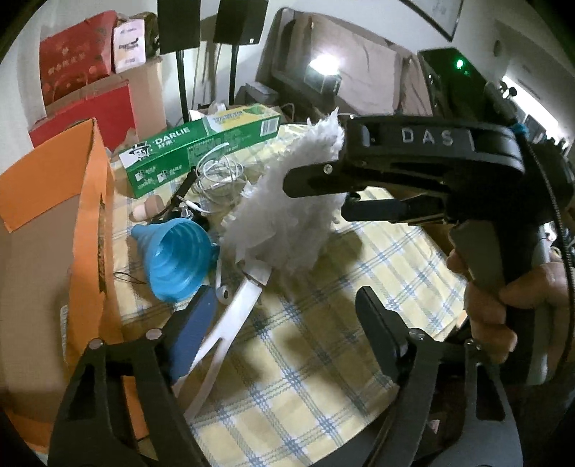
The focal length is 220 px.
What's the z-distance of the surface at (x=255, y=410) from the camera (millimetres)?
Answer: It's roughly 116 millimetres from the lens.
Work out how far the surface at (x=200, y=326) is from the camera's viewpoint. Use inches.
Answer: The depth is 3.6 inches.
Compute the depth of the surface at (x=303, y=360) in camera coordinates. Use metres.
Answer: It's 0.146 metres away.
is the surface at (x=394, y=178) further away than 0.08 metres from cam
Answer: Yes.
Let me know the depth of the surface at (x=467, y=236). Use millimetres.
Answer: About 95 millimetres from the camera.
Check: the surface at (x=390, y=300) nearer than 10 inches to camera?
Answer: Yes.
